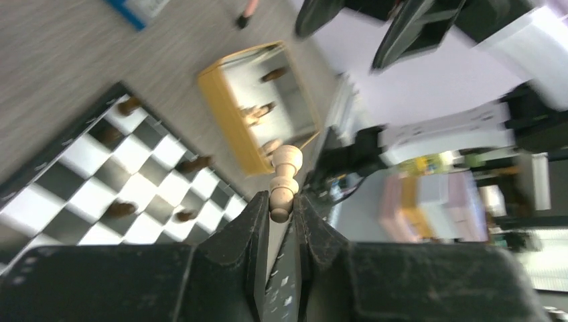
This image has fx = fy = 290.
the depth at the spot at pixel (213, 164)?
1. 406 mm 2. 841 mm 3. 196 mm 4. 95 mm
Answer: 1
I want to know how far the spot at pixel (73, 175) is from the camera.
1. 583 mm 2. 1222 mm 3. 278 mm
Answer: 3
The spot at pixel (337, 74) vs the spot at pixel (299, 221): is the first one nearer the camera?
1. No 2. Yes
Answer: 1
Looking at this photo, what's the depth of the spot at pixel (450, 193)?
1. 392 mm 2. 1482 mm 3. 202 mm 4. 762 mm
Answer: 4
